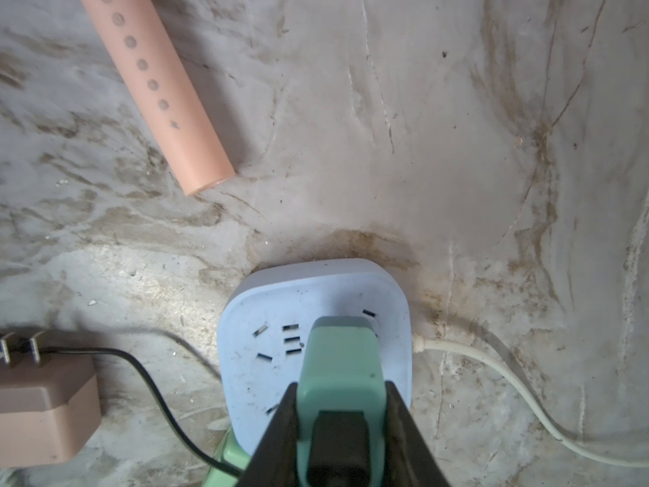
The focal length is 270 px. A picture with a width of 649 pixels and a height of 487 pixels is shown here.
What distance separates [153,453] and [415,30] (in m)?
0.272

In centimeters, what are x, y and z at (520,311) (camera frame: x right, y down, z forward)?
(13.3, 4.2, 17.6)

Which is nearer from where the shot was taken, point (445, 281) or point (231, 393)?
point (231, 393)

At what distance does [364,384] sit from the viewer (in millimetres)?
76

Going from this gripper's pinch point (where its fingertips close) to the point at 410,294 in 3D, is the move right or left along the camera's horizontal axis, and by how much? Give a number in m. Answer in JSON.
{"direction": "right", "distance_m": 0.047}

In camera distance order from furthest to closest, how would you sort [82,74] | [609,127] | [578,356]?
[578,356], [609,127], [82,74]

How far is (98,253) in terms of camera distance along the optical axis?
149mm

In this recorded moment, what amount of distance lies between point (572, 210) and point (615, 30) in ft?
0.312

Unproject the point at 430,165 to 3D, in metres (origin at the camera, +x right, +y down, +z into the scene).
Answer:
(0.061, -0.041, 0.151)

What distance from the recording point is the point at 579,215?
165mm

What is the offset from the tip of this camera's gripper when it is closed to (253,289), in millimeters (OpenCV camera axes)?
(-40, -31, 34)

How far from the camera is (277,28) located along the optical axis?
133 millimetres

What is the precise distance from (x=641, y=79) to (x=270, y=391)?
27.0 cm

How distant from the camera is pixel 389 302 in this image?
0.440 feet

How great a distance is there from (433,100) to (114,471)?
0.912 feet

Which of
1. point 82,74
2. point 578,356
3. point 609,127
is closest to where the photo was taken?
point 82,74

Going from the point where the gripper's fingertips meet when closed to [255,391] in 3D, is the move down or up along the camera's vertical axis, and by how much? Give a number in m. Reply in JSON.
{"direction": "down", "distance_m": 0.019}

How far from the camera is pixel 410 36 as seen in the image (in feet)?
0.450

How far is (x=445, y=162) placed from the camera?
0.498 ft

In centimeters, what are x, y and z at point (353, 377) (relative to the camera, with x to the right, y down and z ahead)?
(0.8, 3.6, 7.8)

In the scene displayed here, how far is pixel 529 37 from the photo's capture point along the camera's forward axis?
14.1 centimetres

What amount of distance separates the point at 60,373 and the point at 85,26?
15.1 centimetres

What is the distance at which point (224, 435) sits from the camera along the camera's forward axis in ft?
0.568

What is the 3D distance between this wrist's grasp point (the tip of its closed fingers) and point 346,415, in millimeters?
22

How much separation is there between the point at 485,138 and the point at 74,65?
207mm

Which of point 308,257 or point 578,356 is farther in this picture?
point 578,356
